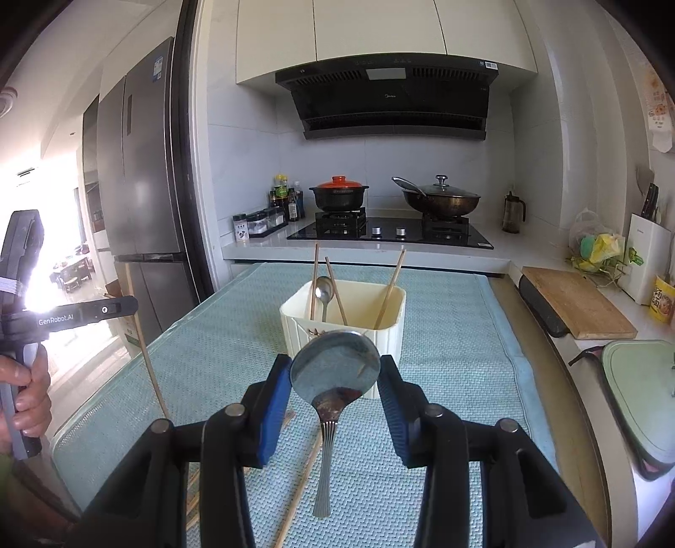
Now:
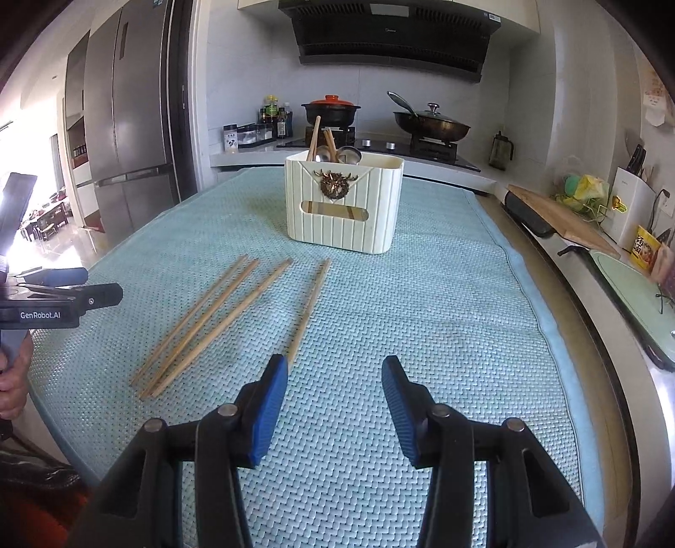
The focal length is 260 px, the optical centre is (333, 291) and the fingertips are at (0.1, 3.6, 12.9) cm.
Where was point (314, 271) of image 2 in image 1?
[315, 425]
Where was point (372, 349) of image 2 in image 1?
[360, 509]
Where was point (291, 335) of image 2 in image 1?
[291, 494]
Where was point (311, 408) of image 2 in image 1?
out of view
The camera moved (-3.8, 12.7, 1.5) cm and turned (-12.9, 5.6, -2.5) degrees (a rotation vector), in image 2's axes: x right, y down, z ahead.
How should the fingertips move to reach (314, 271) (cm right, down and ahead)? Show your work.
In image 1: (315, 425)
Lens distortion: too large to triangulate
Depth by eye ≈ 32.1 cm
Right of the camera = (x − centre x) × depth / focal length = (314 − 333) × 32.1 / 260 = -2.3 cm
Down from the camera = (y − centre y) × depth / focal length = (271 − 291) × 32.1 / 260 = -2.5 cm
From the fingertips = (right, down, depth) − fingertips = (-2.3, -2.5, 32.1) − (0.1, 3.6, 12.9) = (-2.4, -6.1, 19.2) cm
If I closed now, would that point be between the fingertips? no
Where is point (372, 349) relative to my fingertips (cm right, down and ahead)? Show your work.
In image 1: (360, 509)
Lens distortion: too large to triangulate
Depth by eye ≈ 23.3 cm
Right of the camera = (x − centre x) × depth / focal length = (372 − 333) × 23.3 / 260 = 3.5 cm
Down from the camera = (y − centre y) × depth / focal length = (349 − 291) × 23.3 / 260 = 5.2 cm
From the fingertips = (right, down, depth) − fingertips = (3.5, 5.2, 23.3) − (0.1, 3.6, 12.9) = (3.4, 1.6, 10.4) cm
If I closed now, would that point be between the fingertips? no
